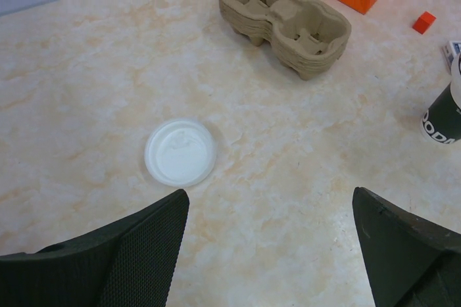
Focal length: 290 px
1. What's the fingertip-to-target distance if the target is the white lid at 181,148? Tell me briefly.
Estimated at 0.270 metres.
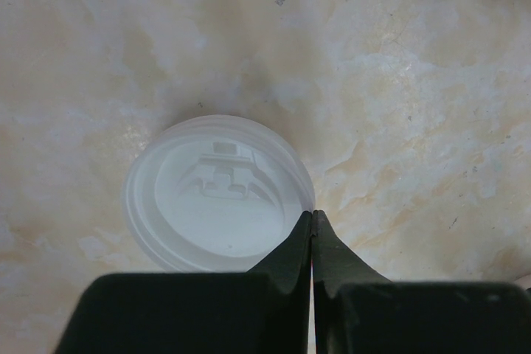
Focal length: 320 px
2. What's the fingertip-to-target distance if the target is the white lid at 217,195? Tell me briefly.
Estimated at 0.052 metres.
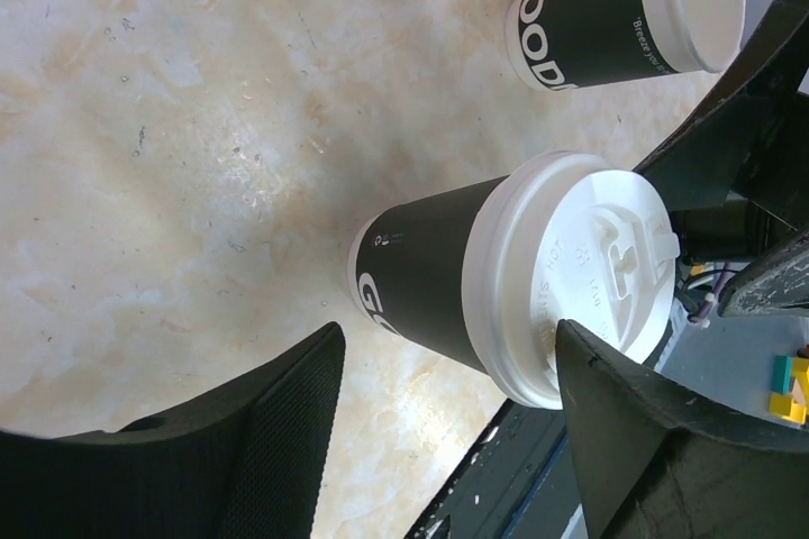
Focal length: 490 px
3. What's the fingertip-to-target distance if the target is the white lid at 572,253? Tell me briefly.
Estimated at 0.045 metres.
